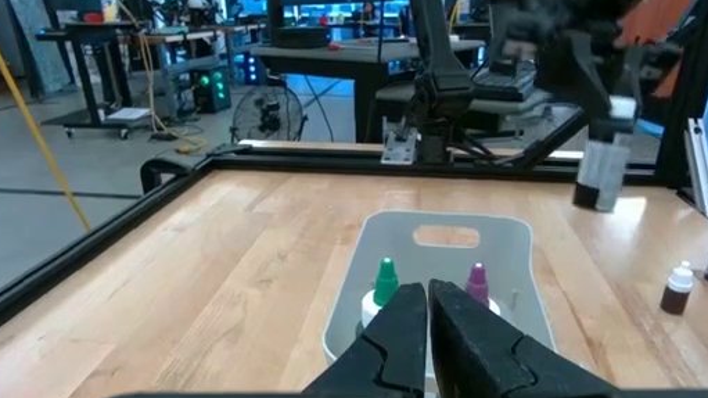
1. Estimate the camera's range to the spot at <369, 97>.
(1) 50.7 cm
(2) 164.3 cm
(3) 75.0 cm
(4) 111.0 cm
4
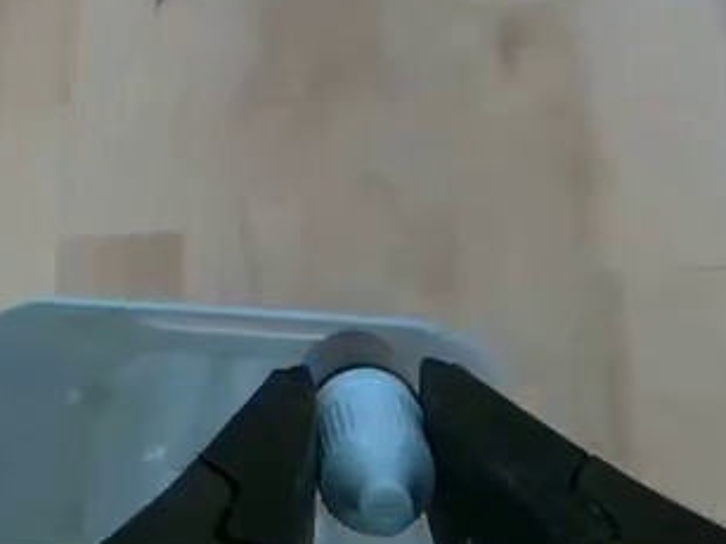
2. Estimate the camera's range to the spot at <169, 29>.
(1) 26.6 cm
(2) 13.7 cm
1
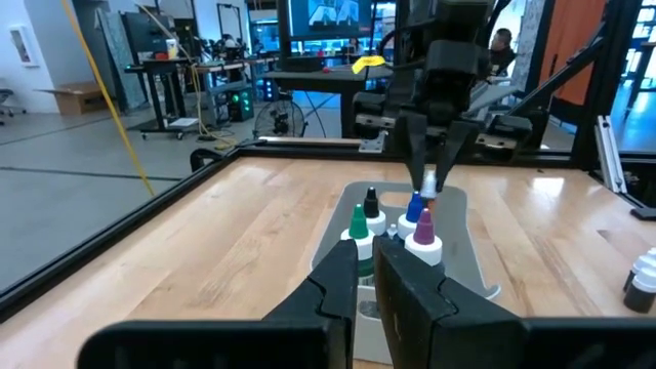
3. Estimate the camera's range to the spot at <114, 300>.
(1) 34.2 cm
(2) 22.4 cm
1
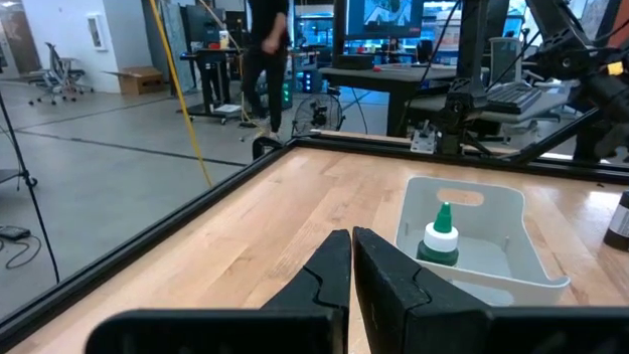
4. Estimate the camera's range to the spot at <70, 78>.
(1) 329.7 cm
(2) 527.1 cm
2
